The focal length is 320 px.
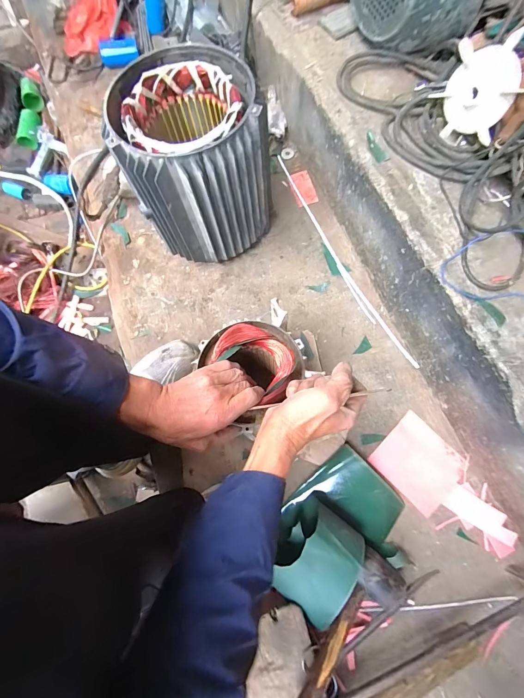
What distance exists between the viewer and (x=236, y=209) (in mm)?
576

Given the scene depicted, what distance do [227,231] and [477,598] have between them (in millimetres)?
732

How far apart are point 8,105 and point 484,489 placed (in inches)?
69.22

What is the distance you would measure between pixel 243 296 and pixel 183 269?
0.151m

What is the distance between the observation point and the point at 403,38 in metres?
0.554

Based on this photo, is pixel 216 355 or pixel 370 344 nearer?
pixel 216 355

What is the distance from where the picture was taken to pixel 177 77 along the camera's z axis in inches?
20.70

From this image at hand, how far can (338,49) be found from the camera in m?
0.641

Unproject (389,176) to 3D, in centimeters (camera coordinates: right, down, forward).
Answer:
(21.4, -29.0, 54.2)

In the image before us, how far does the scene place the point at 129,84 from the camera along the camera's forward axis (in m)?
0.506

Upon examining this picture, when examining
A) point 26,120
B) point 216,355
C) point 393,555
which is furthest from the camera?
point 26,120

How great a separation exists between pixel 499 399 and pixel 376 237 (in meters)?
0.335

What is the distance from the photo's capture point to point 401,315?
0.604 metres

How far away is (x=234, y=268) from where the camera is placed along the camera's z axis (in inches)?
27.32

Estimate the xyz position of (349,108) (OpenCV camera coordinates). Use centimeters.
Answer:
(15.9, -43.9, 58.9)

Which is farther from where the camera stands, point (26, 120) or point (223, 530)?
point (26, 120)

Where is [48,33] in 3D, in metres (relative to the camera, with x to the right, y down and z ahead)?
(-0.646, -0.955, 0.976)

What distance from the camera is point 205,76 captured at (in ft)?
1.686

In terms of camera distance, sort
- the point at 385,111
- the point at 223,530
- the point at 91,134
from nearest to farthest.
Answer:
1. the point at 223,530
2. the point at 385,111
3. the point at 91,134

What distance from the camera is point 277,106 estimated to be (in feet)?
2.482

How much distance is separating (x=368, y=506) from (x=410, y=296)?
1.175ft

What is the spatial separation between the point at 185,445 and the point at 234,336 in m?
0.159
